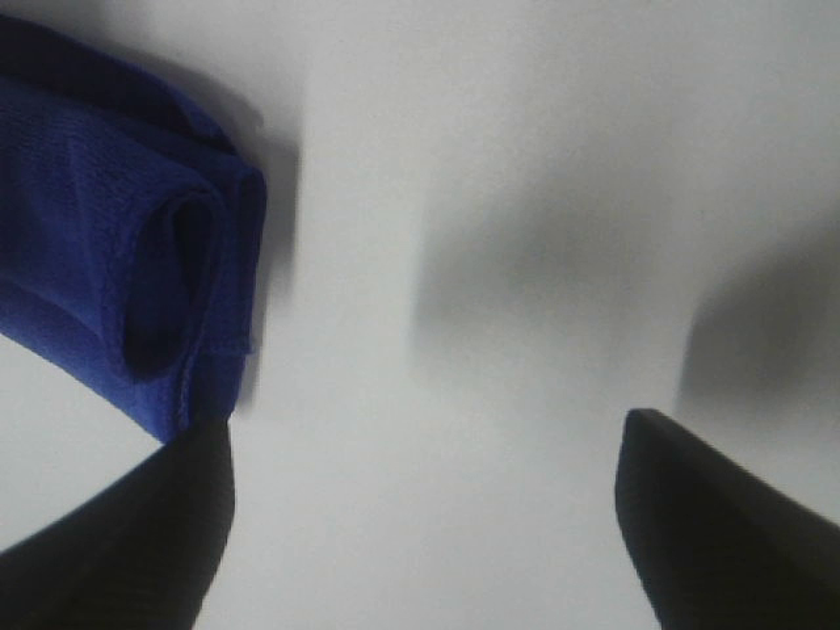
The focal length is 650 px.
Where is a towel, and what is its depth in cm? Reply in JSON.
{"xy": [133, 206], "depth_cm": 13.0}
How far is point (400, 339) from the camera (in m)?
0.163
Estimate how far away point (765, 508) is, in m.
0.084
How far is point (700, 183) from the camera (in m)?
0.125
